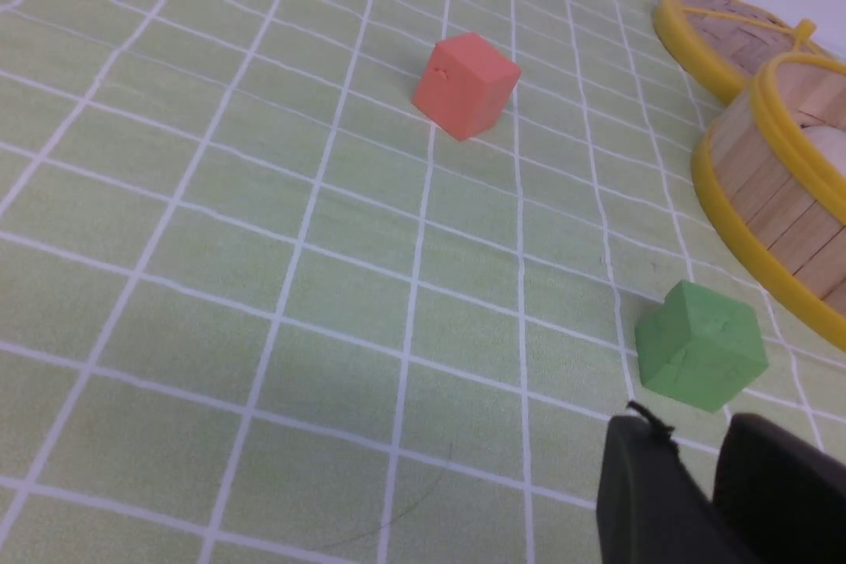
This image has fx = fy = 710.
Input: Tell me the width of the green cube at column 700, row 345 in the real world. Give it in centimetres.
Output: 5.4 centimetres
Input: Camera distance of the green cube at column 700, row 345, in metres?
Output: 0.277 metres
